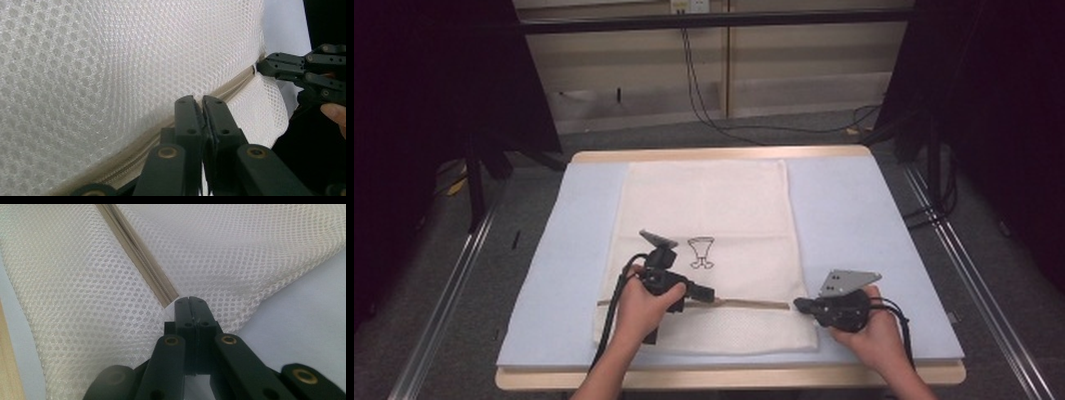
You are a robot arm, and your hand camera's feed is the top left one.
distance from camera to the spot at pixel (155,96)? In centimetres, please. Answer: 13.2 cm
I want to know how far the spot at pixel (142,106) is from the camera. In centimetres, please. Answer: 12.6 cm
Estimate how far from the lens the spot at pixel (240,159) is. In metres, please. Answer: 0.067 m
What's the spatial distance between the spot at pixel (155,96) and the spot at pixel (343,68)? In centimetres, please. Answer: 21.1 cm
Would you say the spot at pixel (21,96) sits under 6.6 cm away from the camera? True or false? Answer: false
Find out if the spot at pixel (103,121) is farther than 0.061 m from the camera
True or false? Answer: true
